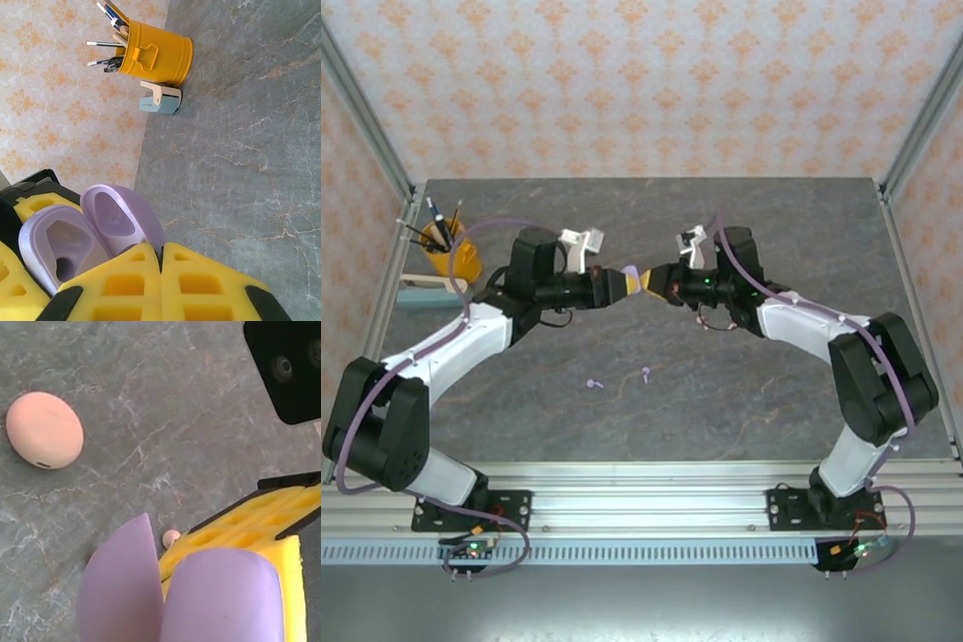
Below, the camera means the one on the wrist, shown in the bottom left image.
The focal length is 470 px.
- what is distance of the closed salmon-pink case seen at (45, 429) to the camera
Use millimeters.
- ~290 mm
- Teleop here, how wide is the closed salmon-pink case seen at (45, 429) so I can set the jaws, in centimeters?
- ~4.9 cm
